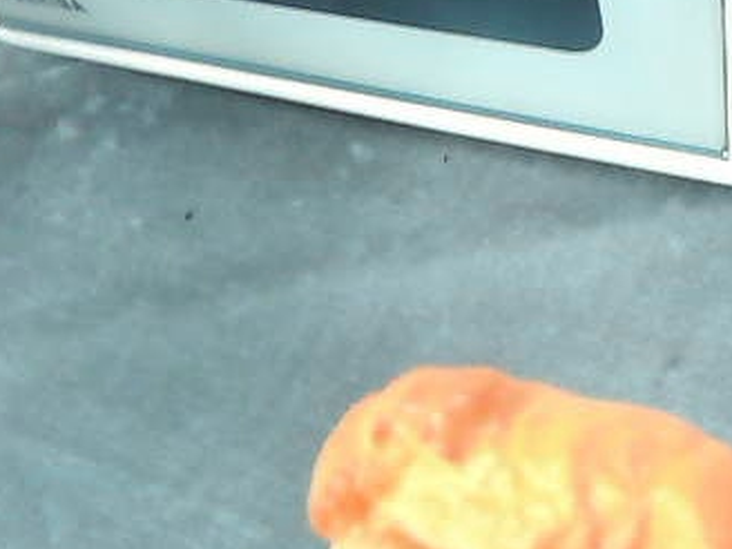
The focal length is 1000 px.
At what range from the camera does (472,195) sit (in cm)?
35.7

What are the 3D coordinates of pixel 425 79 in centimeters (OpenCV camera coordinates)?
(1.9, -6.2, 32.9)

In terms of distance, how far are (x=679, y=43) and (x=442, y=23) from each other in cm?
7.6

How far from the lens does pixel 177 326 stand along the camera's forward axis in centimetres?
37.0

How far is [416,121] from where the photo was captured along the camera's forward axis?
34.7cm

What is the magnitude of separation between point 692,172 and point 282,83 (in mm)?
148

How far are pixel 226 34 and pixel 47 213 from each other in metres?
0.110

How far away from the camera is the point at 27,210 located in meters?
0.423

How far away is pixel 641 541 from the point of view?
9.2 cm

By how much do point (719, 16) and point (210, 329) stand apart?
0.203 m

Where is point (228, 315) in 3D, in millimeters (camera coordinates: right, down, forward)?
(-48, 15, 365)

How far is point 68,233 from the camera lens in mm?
410

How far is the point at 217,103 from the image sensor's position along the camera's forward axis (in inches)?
16.56

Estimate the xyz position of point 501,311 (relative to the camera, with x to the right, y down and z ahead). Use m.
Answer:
(0.044, 0.012, 0.330)

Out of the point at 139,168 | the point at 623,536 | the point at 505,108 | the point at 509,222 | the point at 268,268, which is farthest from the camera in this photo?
the point at 139,168

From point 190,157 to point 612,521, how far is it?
33.7cm

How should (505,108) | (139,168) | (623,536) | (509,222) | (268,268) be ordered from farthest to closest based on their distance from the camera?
1. (139,168)
2. (268,268)
3. (509,222)
4. (505,108)
5. (623,536)

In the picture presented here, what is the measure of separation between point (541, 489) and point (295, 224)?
287 mm

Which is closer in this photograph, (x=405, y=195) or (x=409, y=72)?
(x=409, y=72)

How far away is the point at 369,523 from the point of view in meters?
0.102

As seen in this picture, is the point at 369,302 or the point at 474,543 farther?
the point at 369,302

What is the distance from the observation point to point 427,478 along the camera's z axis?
3.94 inches

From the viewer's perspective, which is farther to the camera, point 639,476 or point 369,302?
point 369,302
